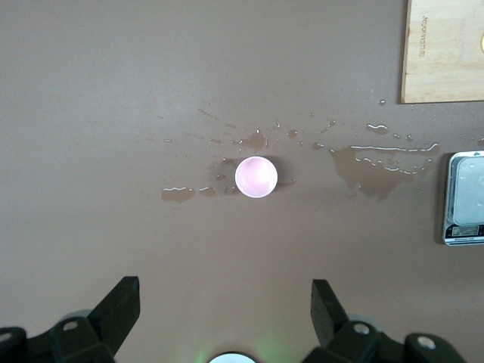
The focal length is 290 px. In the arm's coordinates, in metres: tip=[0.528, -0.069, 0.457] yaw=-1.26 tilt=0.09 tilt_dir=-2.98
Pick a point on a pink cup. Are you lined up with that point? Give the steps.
Pink cup: pixel (255, 174)
Spot straight below the gripper: (241, 180)
Gap right in the picture ≈ 0.027 m
Gap up in the picture ≈ 0.008 m
Picture right, in the arm's axes = (cos(yaw), sin(yaw)) = (cos(-1.26), sin(-1.26)) = (0.306, -0.952)
Picture up, in the arm's axes = (-sin(yaw), cos(yaw)) = (0.952, 0.306)
Move = gap right · picture right + gap up · picture up = 0.027 · (0.306, -0.952) + 0.008 · (0.952, 0.306) = (0.016, -0.023) m
Goal = tip + move = (0.528, -0.069) + (0.016, -0.023) = (0.544, -0.092) m
Distance to move = √(0.016² + (-0.023)²) = 0.028 m
Lined up (within 0.02 m)? 0.028 ≥ 0.02, so no
